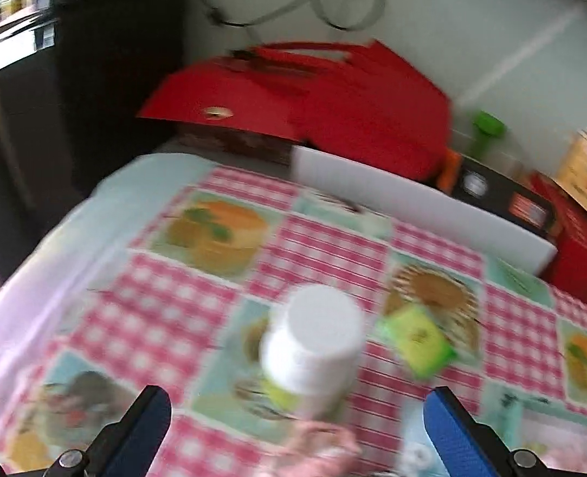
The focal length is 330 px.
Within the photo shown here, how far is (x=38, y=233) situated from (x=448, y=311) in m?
0.695

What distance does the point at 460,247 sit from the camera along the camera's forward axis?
37.5cm

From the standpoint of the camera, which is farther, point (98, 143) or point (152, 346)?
point (98, 143)

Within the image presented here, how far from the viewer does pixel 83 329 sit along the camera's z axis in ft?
0.793

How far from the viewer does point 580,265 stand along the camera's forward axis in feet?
1.289

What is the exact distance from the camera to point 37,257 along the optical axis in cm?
29.5

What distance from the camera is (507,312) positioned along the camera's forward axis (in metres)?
0.311

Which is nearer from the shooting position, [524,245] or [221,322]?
[221,322]

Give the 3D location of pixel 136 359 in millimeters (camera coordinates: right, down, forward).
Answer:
(-128, 93, 233)

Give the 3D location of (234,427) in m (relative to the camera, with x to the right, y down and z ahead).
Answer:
(-0.043, 0.134, 0.208)

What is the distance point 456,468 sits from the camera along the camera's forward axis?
7.1cm

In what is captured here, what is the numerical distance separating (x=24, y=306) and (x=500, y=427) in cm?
46.7

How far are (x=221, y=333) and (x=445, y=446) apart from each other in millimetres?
213

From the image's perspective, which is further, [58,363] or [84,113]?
[84,113]

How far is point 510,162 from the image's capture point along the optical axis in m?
0.594

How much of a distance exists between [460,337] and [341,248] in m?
0.154

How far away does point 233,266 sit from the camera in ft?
1.037

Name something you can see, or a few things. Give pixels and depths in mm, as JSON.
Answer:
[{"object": "pink scrunchie", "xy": [318, 449], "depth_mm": 187}, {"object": "blue face mask", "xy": [421, 460], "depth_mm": 179}, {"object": "white bottle", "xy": [313, 349], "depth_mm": 158}, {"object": "green tissue pack", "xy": [416, 341], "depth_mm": 253}]
